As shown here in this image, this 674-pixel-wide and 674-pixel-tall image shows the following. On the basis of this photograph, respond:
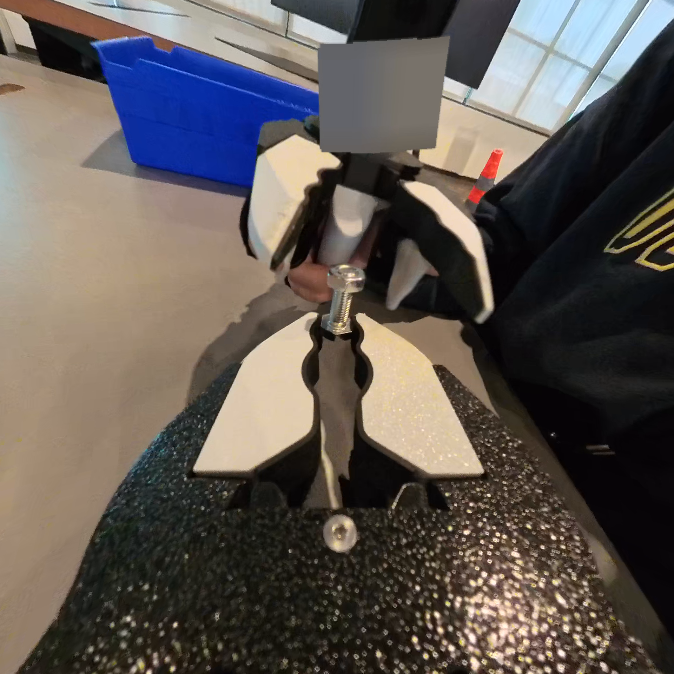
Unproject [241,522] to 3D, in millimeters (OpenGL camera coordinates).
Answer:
(-17, -33, -51)

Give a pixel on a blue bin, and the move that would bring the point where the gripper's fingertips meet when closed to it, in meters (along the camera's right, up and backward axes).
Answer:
[204, 120], offset (-0.150, 0.236, -0.176)

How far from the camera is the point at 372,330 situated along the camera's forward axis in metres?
0.113

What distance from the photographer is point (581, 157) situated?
23.0cm

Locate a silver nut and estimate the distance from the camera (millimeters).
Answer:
(336, 325), 117 millimeters

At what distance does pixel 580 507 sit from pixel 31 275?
0.405 metres

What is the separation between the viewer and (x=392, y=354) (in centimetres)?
10.0

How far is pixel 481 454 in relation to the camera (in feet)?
0.221

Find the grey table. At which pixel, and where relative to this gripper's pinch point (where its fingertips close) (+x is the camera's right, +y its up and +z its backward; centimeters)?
(91, 291), offset (-17.5, 2.3, -5.7)

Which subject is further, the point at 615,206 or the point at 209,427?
the point at 615,206

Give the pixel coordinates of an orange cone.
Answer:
[487, 178]

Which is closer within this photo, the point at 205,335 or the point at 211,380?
the point at 211,380

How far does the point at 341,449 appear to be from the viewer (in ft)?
0.562

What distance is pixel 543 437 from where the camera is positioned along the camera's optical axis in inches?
8.71

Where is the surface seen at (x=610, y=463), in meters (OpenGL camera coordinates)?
(0.178, -0.082, -0.183)

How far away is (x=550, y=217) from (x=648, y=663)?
0.297 meters

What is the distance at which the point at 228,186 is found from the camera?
38.0cm

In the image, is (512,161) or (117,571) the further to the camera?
(512,161)

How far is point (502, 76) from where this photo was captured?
3.311 metres

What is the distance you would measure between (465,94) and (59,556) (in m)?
4.716

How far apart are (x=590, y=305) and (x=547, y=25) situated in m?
4.861
